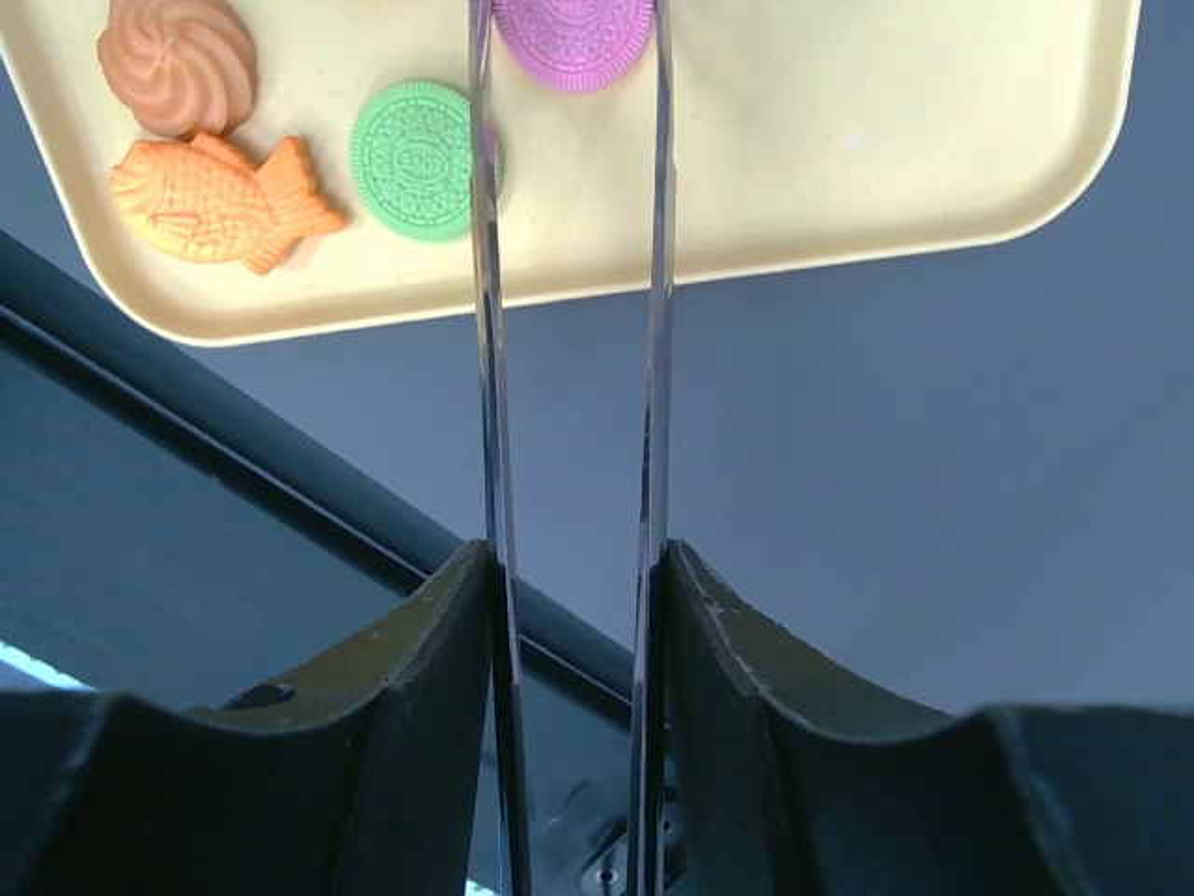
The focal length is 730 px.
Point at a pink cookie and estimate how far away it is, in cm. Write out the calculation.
Pixel: (571, 34)
Opposite edges: (506, 46), (646, 46)
Apparent size = 646 − 506 = 140 px
Physical size ≈ 3.9 cm
Distance from the camera = focal length × physical size / apparent size = 730 × 3.9 / 140 = 20.3 cm
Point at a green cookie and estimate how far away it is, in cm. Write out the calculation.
Pixel: (426, 159)
Opposite edges: (410, 79), (410, 238)
Apparent size = 238 − 79 = 159 px
Physical size ≈ 4.3 cm
Distance from the camera = focal length × physical size / apparent size = 730 × 4.3 / 159 = 19.7 cm
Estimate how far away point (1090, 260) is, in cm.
23.0
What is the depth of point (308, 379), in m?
0.250
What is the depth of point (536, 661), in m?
0.304
